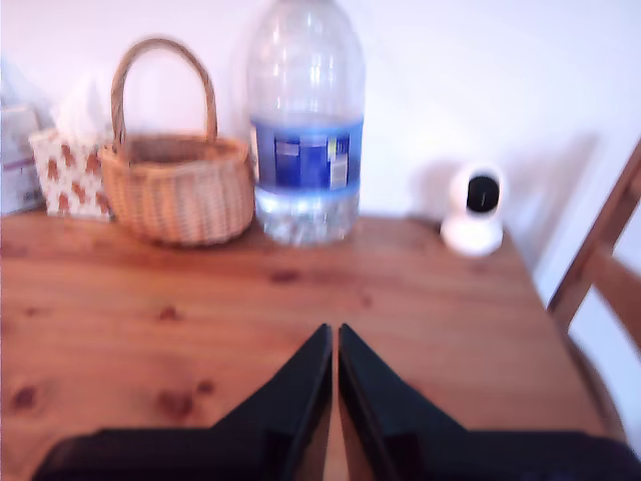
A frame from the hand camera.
The distance from the camera to the point at column 137, row 285 is 54.9cm.
Of the point at column 621, row 193 and the point at column 8, row 108, the one nearer the lens is the point at column 621, row 193.
The depth of the point at column 228, row 208 is 62.0cm.
